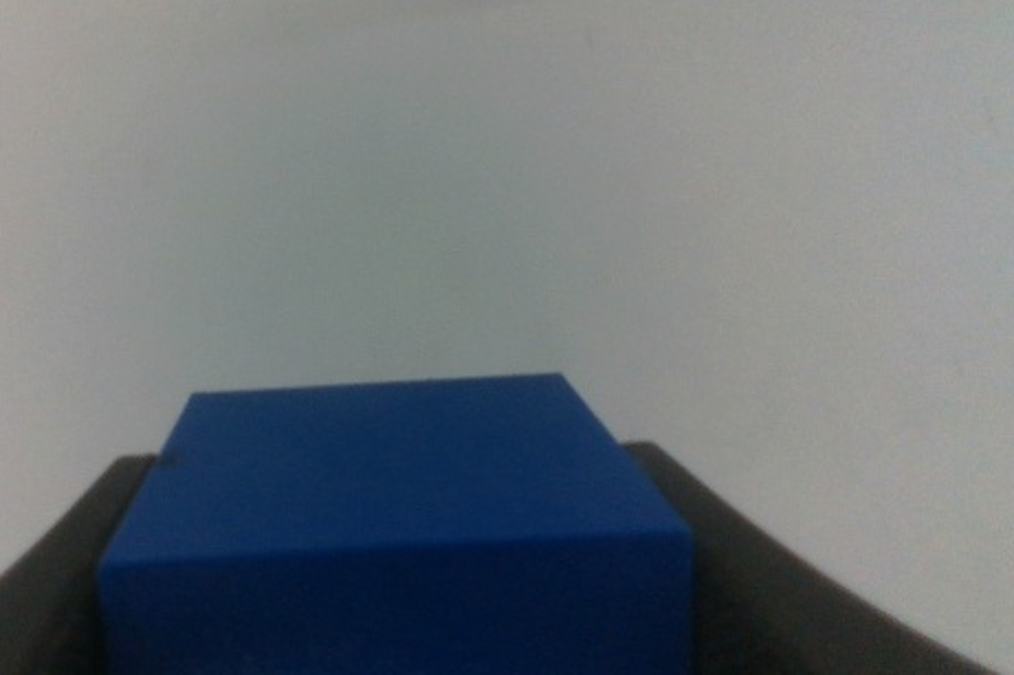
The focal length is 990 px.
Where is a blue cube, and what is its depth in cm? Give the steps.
Location: (379, 528)
Edge pixels: (122, 525), (685, 525)
Span in the image = 685 - 122 = 563 px
Real span ≈ 5.6 cm
Distance = focal length * real span / span in the image = 990 * 5.6 / 563 = 9.8 cm
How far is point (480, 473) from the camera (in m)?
0.119
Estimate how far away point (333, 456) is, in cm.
12.2
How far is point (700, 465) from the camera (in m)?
0.231
